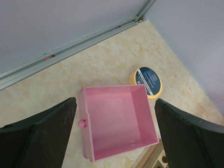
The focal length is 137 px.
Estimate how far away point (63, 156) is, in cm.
11.8
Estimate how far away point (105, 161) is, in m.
0.33
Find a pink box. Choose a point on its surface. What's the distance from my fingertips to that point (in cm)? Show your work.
Where the fingertips would meet: pixel (114, 101), depth: about 14.9 cm
Pink box: pixel (85, 133), depth: about 29.5 cm
Forward = object depth - fingertip depth = 29.5 - 14.9 = 14.6 cm
Right of the fingertips: about -6.1 cm
Down from the fingertips: about 8.7 cm
Total distance = sqrt(forward^2 + right^2 + down^2) = sqrt(14.6^2 + (-6.1)^2 + 8.7^2) = 18.1 cm
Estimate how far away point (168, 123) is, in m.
0.11
